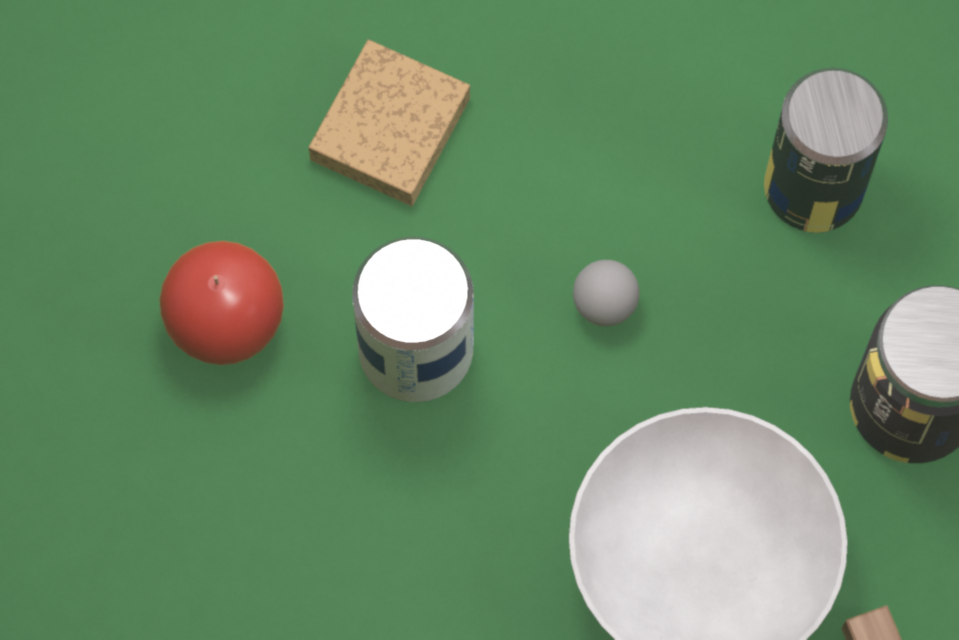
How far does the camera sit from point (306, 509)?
182.5 cm

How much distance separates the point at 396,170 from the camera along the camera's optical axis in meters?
1.879

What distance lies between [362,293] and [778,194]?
0.957 ft

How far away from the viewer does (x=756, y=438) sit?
5.923ft

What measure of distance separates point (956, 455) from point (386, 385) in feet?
1.202

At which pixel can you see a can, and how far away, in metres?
[825, 149], 1.778 metres

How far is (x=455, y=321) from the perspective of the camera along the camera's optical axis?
175.2 cm

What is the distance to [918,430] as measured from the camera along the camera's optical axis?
1.768m

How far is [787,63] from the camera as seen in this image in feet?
6.336

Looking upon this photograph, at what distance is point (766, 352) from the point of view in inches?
73.31

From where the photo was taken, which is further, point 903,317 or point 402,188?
point 402,188

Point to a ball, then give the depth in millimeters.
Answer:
[605, 293], 1831 millimeters

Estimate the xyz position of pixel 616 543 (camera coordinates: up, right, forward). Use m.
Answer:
(-0.140, 0.086, 1.807)

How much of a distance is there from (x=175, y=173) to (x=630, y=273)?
31.1 centimetres

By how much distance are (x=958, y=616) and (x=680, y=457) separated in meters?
0.199

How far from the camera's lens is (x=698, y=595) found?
1803 millimetres

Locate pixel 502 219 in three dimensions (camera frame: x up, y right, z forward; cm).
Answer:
(6.6, 1.5, 189.3)

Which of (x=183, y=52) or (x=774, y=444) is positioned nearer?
(x=774, y=444)
